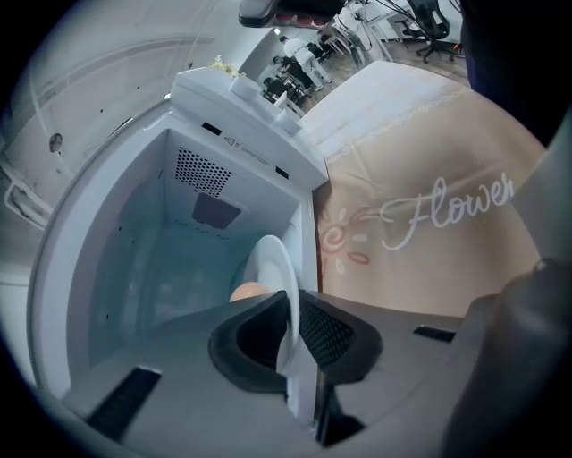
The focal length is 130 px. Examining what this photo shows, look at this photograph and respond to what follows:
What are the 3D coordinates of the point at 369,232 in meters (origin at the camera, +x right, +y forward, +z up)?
(0.095, 0.144, -0.006)

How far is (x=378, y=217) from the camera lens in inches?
5.53

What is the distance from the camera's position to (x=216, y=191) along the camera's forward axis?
0.548 ft

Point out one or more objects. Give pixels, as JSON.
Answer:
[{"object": "white plate", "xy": [273, 269]}]

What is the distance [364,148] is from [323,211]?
4.92 inches

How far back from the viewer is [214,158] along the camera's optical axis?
0.398ft

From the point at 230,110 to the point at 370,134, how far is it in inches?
8.36

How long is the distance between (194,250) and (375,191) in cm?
36.0

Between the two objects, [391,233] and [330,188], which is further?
[330,188]

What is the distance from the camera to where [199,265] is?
0.27 metres

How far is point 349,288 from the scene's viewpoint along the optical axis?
140mm

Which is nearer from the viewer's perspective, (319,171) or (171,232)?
(319,171)

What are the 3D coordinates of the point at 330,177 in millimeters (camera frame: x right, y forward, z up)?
(74, 223, 88)

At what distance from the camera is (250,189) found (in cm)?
16.2

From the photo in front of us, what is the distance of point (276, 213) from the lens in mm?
198

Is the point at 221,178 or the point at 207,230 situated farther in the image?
the point at 207,230

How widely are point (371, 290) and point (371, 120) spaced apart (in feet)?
0.91

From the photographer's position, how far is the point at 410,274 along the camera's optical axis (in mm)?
97
